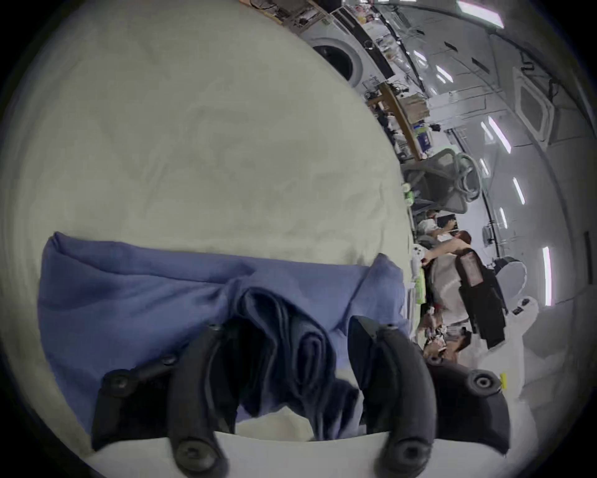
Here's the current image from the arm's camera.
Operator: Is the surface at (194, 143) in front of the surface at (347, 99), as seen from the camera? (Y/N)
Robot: Y
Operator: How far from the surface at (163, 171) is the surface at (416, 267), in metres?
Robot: About 0.760 metres.
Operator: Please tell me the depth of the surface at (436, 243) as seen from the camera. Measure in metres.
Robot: Around 1.506 metres.
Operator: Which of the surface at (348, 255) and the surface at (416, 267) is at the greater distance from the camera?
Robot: The surface at (416, 267) is further away.
